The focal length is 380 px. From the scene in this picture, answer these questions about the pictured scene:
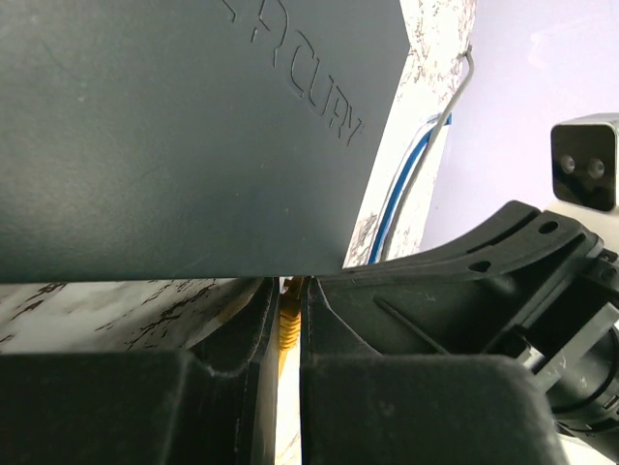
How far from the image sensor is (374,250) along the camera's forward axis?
0.987ft

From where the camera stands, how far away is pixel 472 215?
59.7 cm

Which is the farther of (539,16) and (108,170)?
(539,16)

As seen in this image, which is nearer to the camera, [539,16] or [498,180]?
[539,16]

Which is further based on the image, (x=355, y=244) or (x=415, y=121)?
(x=415, y=121)

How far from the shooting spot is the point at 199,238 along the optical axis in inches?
2.61

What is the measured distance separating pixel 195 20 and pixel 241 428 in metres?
0.059

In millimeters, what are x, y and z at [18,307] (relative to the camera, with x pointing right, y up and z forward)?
(-54, -13, 68)

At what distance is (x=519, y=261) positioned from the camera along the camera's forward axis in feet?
0.502

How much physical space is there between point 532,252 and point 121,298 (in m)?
0.149

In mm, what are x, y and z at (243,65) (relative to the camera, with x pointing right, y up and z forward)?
(-12, 29, 63)

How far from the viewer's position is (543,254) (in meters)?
0.150

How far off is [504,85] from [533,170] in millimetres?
126

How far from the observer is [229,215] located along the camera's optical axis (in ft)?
0.237

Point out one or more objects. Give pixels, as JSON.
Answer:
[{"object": "yellow plug", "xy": [286, 312]}]

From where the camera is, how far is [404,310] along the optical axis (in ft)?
0.553

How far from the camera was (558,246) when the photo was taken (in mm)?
148

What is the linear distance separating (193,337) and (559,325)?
144mm
